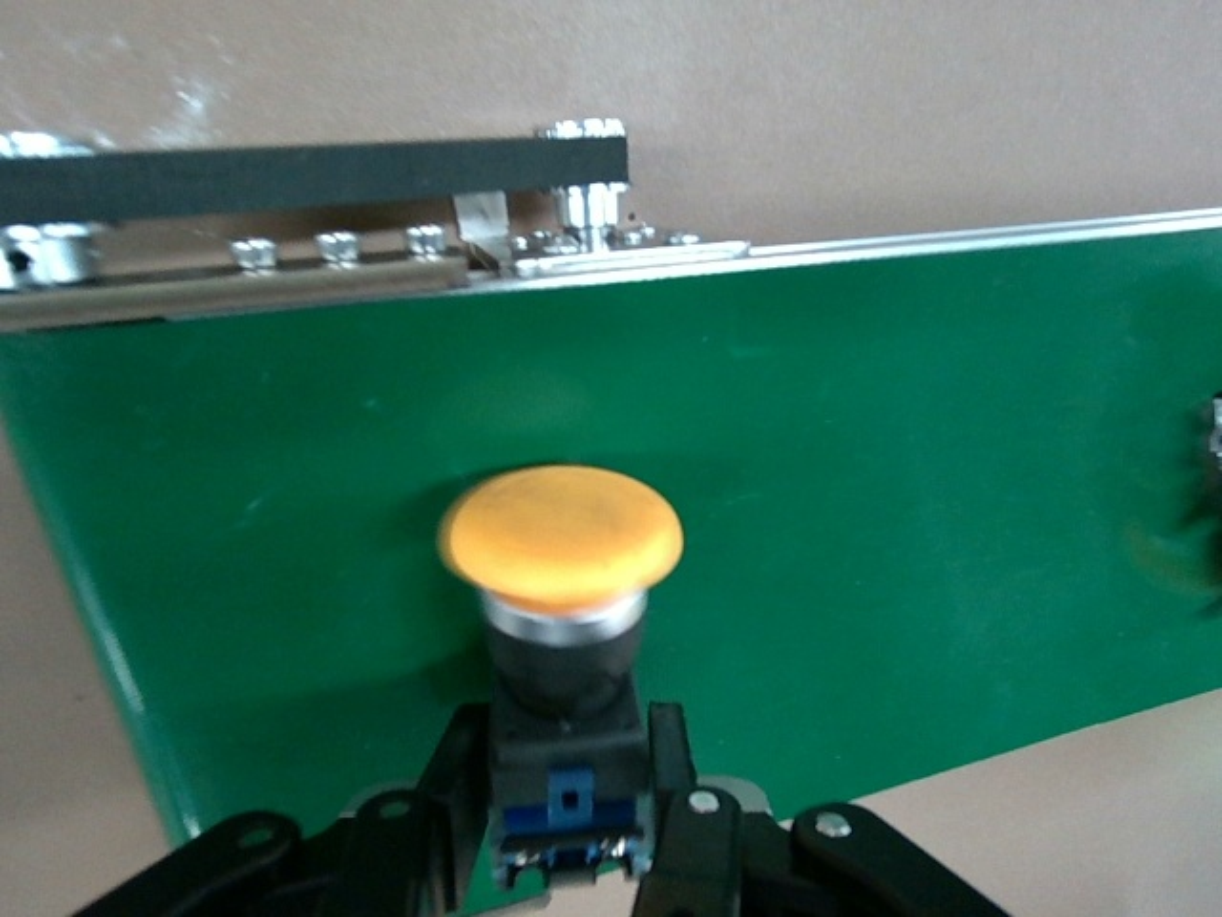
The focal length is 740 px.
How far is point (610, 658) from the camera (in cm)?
12.2
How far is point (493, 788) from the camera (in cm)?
12.3
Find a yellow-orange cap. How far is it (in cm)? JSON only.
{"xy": [558, 539], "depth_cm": 11.7}
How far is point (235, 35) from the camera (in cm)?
16.3
